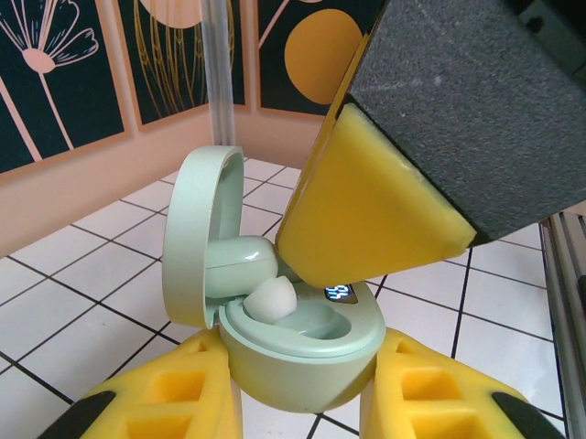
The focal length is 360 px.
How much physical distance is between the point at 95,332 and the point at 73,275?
0.402ft

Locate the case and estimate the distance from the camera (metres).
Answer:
[316, 340], 0.077 metres

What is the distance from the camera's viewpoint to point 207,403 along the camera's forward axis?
6.4 cm

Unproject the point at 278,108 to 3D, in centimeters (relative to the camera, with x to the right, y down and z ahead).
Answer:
(-2.9, -26.0, 83.2)

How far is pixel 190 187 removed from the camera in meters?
0.082

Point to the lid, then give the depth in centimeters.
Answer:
(190, 240), 7.7 centimeters

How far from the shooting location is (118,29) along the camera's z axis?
61.0cm

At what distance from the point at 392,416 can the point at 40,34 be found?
653mm

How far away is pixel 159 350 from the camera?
386 mm

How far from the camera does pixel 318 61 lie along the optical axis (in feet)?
2.439

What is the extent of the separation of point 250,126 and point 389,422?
34.55 inches

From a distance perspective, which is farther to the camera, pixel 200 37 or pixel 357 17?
pixel 200 37

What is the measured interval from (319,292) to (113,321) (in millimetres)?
401

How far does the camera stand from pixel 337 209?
67 millimetres

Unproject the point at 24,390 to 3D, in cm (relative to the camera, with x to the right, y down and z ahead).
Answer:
(-25.7, 16.2, 34.5)

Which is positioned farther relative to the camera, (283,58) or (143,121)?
(283,58)

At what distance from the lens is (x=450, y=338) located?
0.405 m

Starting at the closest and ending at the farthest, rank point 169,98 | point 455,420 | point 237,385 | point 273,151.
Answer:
point 455,420 → point 237,385 → point 169,98 → point 273,151

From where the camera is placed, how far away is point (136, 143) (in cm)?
69.9
